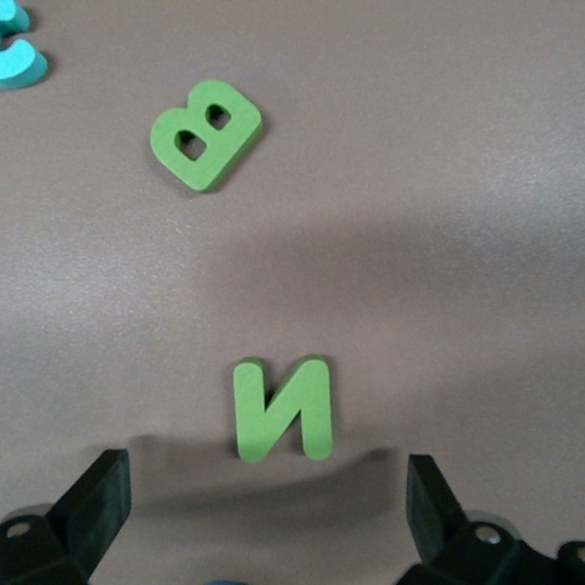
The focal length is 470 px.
How far are the gripper fingertips from the green letter located at column 304, row 395? I need it in centimeters. Digits only.
=> 3.8
